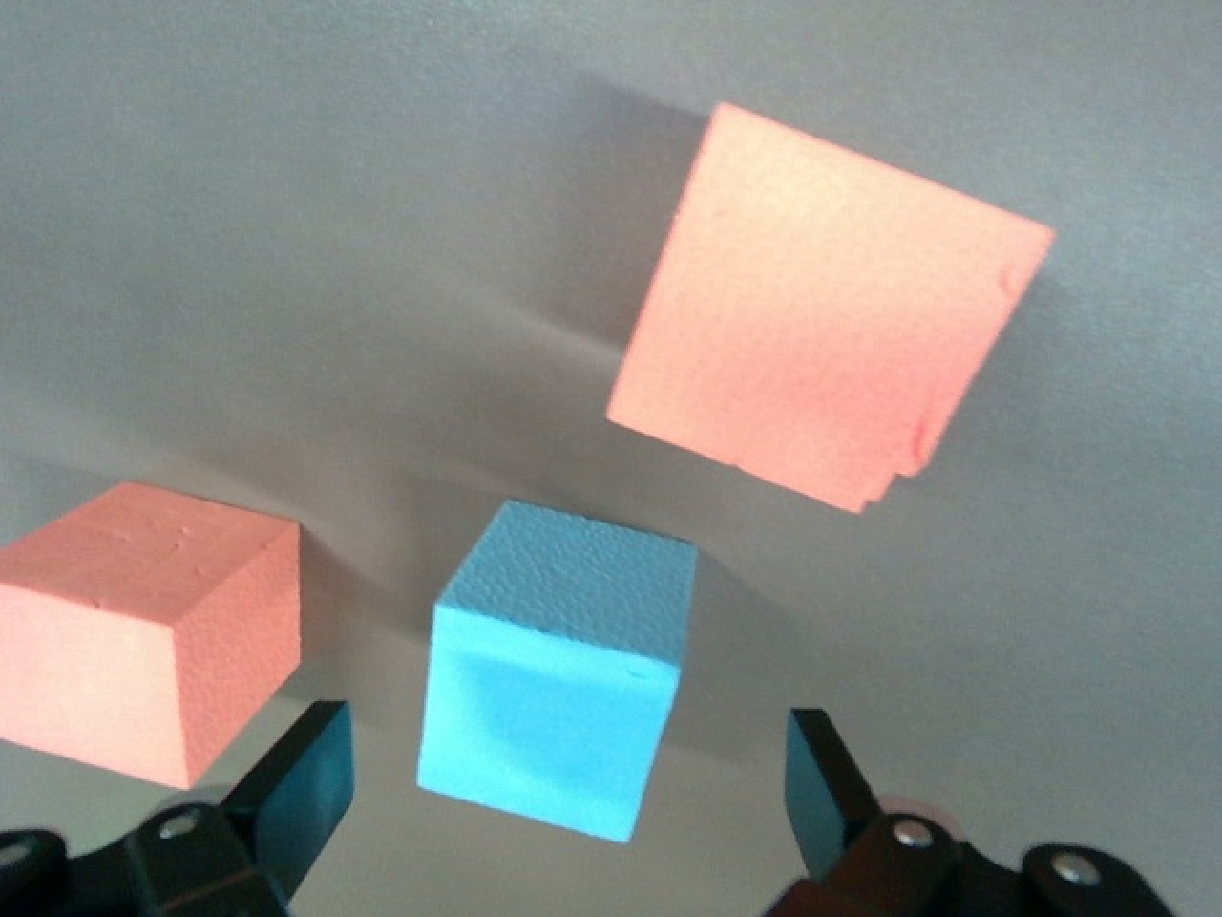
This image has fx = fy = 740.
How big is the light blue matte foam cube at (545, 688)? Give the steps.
Real size ~ 8.1 cm
Edge pixels: (515, 811), (587, 521)
Apparent size = sqrt((587 - 515)**2 + (811 - 521)**2) = 299 px
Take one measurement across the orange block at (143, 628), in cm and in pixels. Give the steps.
Real size ~ 8.3 cm
Edge pixels: (109, 766), (178, 494)
Apparent size = sqrt((178 - 109)**2 + (766 - 494)**2) = 281 px
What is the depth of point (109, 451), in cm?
24.3
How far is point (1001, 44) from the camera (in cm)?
16.3
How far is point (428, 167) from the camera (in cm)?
19.2
